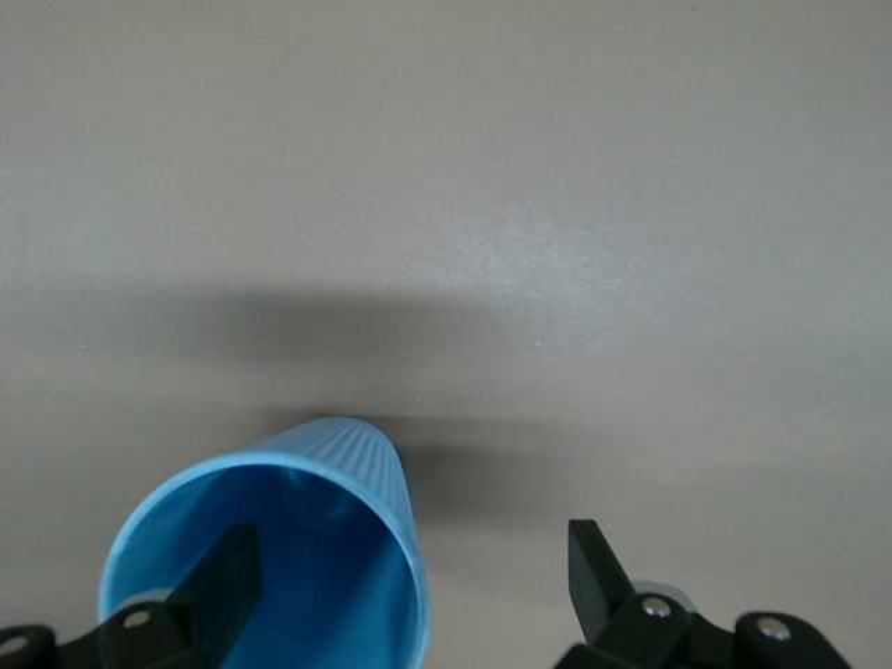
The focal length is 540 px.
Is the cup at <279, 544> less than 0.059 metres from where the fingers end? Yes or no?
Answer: No.
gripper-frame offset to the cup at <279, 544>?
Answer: Left: 0.057 metres, down: 0.029 metres and forward: 0.048 metres.
